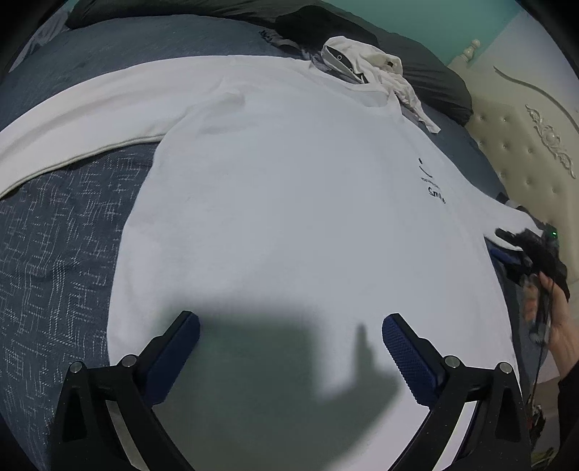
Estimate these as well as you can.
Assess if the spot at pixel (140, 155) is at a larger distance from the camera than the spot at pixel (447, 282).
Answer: No
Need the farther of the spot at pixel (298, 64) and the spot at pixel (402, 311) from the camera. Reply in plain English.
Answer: Looks like the spot at pixel (298, 64).
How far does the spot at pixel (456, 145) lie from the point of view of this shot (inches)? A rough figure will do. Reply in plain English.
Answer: The spot at pixel (456, 145) sits about 21 inches away.
